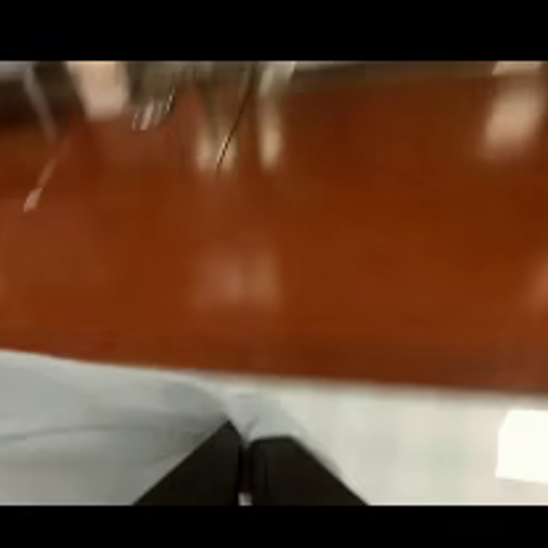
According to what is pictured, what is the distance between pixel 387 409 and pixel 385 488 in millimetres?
99

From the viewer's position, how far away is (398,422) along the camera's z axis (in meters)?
0.708

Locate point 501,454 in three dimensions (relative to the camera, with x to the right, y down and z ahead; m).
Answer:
(0.249, 0.197, 0.667)

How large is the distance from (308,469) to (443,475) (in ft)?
1.890

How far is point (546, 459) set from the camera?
2.158 ft

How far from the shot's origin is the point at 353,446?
70.1cm

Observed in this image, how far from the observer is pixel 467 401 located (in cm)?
71.4

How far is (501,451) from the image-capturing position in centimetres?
66.9

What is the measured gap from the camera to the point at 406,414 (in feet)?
2.340

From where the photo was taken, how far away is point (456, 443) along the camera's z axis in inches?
27.13

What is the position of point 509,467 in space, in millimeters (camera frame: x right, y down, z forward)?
(253, 208, 656)

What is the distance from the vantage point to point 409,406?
28.34 inches

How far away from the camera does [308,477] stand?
145mm

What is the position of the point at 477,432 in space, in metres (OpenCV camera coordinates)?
(0.232, 0.181, 0.694)
